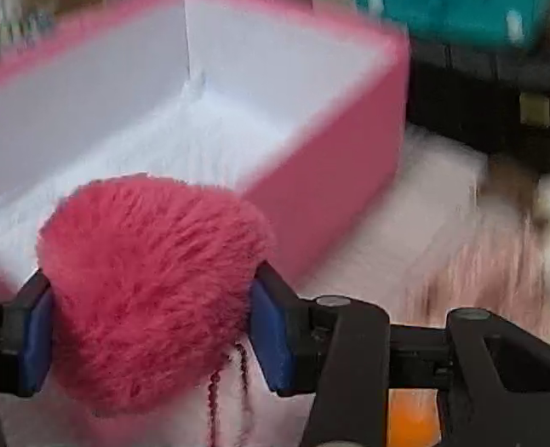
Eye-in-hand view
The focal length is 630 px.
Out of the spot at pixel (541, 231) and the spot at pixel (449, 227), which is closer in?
the spot at pixel (541, 231)
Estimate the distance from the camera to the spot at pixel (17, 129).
40.9 centimetres
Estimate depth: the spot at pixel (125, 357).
12.3 centimetres
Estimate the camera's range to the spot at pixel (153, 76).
50.1 centimetres
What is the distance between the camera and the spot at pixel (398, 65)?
38.6 centimetres
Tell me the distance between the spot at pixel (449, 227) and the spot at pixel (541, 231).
8.8 centimetres
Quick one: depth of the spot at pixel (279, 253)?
34.6 centimetres
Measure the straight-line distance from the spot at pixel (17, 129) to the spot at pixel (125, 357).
33.4 centimetres
